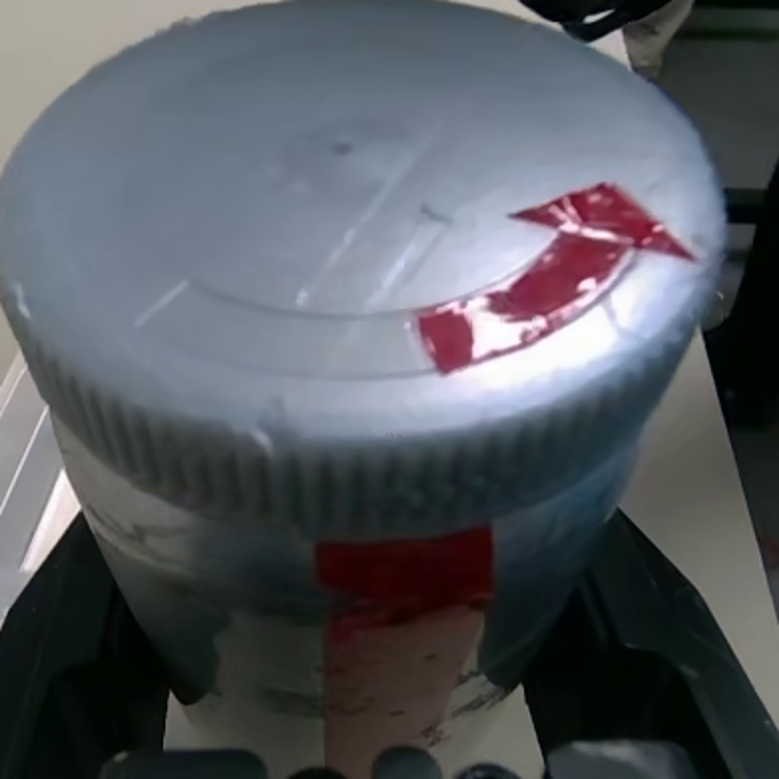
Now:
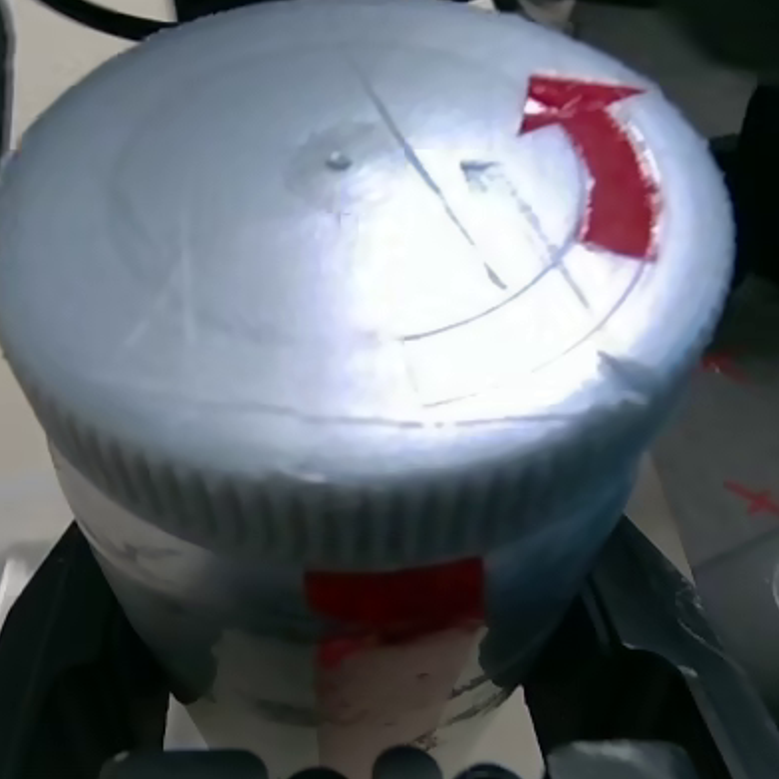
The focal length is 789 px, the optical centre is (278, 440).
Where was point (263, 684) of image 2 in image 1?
on the gripper
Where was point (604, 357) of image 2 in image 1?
moved
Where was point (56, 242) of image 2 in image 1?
moved
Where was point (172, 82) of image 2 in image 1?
moved
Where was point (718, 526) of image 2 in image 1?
hidden
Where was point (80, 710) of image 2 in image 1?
on the gripper
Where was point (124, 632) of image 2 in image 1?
on the gripper
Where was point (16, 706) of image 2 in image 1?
on the gripper
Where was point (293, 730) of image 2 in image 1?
on the gripper
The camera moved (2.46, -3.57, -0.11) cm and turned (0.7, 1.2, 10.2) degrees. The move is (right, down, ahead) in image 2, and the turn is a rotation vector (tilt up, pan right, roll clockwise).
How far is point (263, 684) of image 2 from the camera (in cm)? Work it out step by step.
Same point in image 1: it moves with the camera, so can't triangulate
Estimated depth ≈ 7.8 cm
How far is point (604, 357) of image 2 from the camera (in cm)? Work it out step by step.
Same point in image 1: it moved, so can't triangulate
Estimated depth ≈ 5.5 cm
